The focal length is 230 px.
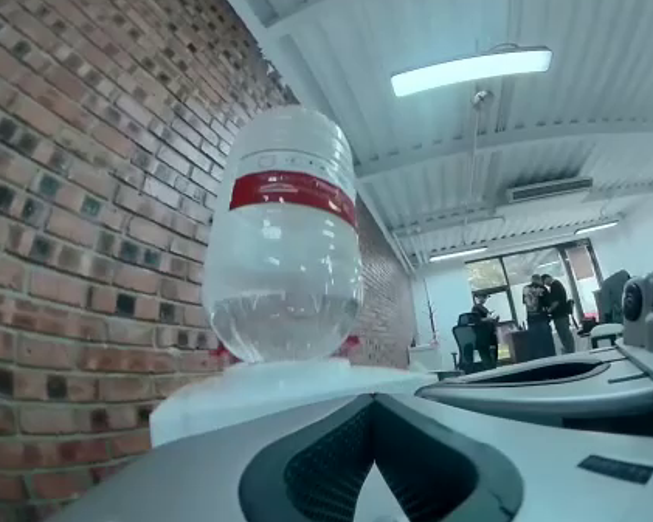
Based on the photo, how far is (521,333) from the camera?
9.744ft

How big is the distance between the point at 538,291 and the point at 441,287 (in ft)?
5.66

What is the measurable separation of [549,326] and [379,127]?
3839mm

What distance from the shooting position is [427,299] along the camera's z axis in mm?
4007

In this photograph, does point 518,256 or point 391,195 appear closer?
point 391,195

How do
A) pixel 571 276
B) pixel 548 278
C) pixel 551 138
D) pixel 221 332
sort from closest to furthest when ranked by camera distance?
pixel 221 332
pixel 551 138
pixel 548 278
pixel 571 276

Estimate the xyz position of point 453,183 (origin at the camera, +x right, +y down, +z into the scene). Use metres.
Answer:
(1.669, -1.078, 2.758)

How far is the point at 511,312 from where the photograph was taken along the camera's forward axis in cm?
377.4

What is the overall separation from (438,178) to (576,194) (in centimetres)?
230.3

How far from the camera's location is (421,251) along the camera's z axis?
4113mm

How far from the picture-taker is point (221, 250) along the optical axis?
290 mm

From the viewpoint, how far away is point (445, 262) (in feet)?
13.23

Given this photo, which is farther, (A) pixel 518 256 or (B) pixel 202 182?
(A) pixel 518 256

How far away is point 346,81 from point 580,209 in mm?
4641

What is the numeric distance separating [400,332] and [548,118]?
10.546 feet

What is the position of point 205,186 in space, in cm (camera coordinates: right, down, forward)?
(-39.0, -23.5, 72.1)

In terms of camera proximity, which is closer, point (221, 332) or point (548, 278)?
point (221, 332)

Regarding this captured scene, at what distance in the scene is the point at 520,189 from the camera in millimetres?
2510

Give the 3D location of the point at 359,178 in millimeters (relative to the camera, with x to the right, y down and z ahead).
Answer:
(347, -939, 2570)

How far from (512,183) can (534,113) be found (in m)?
1.24

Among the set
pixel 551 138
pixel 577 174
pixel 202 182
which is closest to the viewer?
pixel 202 182

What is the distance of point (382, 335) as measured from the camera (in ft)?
6.99

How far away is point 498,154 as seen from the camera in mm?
2196
